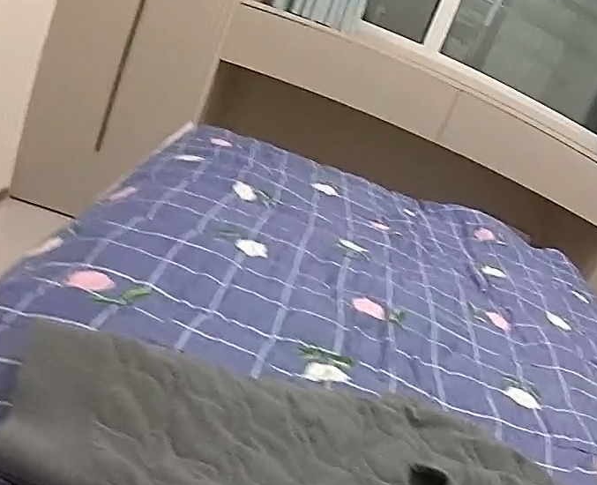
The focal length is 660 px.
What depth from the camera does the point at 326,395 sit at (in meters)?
0.49

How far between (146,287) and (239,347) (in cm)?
11.7

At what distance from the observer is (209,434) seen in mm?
397

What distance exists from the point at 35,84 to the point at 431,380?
1723mm

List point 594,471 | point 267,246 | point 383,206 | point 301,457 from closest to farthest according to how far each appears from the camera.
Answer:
point 301,457 < point 594,471 < point 267,246 < point 383,206

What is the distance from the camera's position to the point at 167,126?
6.471ft

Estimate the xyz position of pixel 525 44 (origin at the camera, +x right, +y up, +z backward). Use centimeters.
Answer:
(94.2, 87.1, -257.0)

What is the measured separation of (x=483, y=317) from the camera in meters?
0.97

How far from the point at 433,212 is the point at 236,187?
591mm

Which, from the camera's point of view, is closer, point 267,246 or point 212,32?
point 267,246

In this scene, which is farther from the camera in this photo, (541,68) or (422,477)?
(541,68)

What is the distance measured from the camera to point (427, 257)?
3.752ft

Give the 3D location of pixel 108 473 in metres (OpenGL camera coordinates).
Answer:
(-0.103, -0.123, -0.329)

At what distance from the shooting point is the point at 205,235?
0.82 meters

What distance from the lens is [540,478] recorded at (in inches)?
20.63

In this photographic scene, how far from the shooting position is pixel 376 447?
1.548ft

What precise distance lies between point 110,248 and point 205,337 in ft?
0.58

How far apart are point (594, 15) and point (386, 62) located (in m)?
1.29

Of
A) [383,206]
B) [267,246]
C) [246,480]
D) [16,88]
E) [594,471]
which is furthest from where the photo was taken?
[16,88]

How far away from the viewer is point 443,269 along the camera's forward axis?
1126mm

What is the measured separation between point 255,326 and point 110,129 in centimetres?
150.9

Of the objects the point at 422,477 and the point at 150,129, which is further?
the point at 150,129

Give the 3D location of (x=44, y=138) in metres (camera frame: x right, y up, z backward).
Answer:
(-0.798, 0.365, -1.998)
